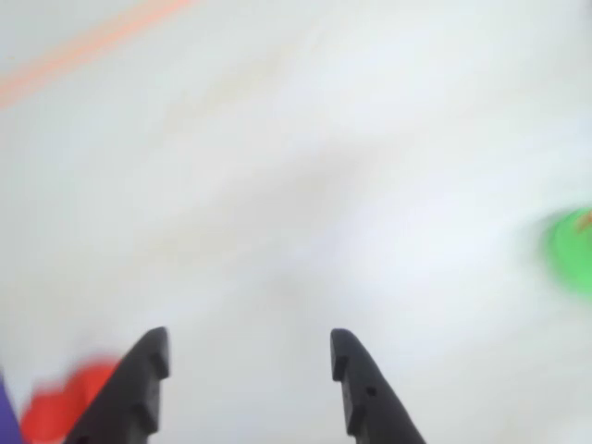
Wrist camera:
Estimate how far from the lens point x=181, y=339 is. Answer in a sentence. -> The camera is 9.5 inches from point x=181, y=339.
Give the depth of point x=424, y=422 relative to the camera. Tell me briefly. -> Depth: 7.6 inches.
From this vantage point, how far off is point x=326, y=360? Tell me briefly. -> About 8.6 inches from the camera.
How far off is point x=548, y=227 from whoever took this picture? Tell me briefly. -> Estimated at 8.5 inches.
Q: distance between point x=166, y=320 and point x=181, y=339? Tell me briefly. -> Somewhere around 0.8 inches.
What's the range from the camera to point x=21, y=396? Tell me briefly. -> Around 9.4 inches.
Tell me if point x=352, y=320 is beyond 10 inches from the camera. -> no
